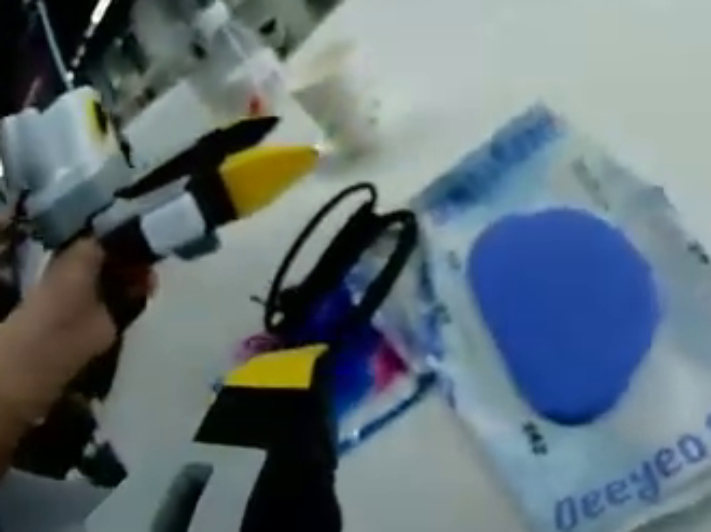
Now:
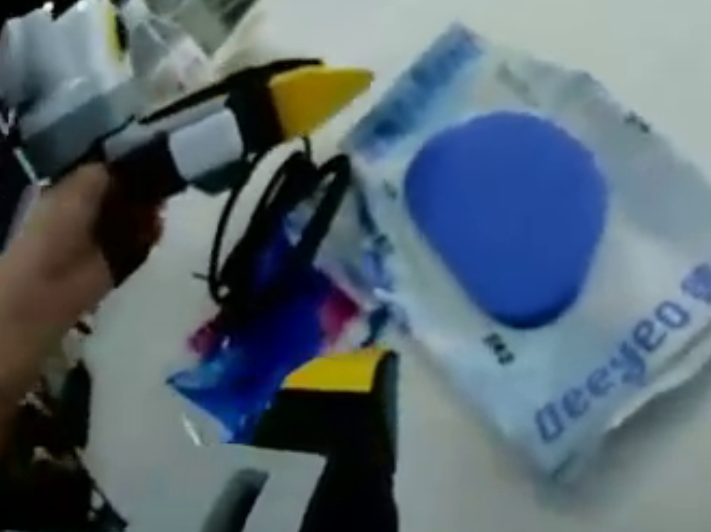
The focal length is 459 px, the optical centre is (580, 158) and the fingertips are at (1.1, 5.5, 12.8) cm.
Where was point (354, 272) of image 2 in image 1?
[408, 333]
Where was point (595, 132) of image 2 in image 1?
[657, 247]
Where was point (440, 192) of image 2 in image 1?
[502, 275]
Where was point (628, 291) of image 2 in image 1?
[660, 414]
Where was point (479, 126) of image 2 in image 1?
[547, 218]
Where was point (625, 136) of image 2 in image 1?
[686, 263]
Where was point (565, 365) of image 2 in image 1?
[591, 468]
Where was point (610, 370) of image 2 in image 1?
[629, 483]
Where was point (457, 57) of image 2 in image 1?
[536, 137]
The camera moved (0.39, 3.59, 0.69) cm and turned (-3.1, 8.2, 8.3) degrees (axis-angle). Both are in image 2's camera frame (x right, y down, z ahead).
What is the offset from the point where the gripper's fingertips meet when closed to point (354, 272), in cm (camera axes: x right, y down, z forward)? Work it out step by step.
In image 1: (408, 333)
Lens distortion: too large to triangulate
Depth by eye: about 18.9 cm
Right of the camera: about -10.5 cm
Down from the camera: about 5.3 cm
From the fingertips = (right, down, depth) - fingertips = (-10.5, 5.3, 18.9) - (1.1, 5.5, 12.8) = (-11.6, -0.2, 6.1) cm
Would the fingertips close on that exact spot? no
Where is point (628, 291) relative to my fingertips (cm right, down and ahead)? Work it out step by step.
In image 1: (660, 414)
Lens distortion: too large to triangulate
Depth by eye: about 14.4 cm
Right of the camera = (x - centre x) * depth / focal length = (628 - 580) * 14.4 / 459 = 1.5 cm
Down from the camera = (y - centre y) * depth / focal length = (291 - 158) * 14.4 / 459 = 4.2 cm
From the fingertips = (right, down, depth) - fingertips = (1.5, 4.2, 14.4) - (1.1, 5.5, 12.8) = (0.4, -1.3, 1.6) cm
Would the fingertips close on that exact spot? no
